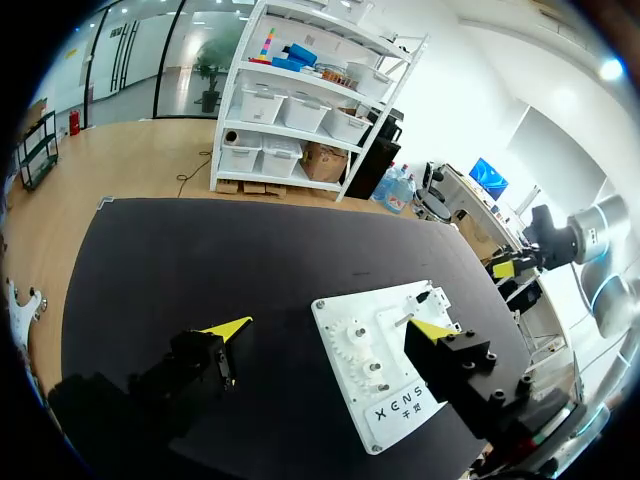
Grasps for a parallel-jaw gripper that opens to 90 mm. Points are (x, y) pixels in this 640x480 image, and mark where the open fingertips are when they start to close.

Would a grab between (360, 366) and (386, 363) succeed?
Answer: Yes

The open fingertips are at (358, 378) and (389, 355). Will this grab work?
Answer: Yes

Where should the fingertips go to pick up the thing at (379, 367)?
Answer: [[357, 366], [389, 366]]

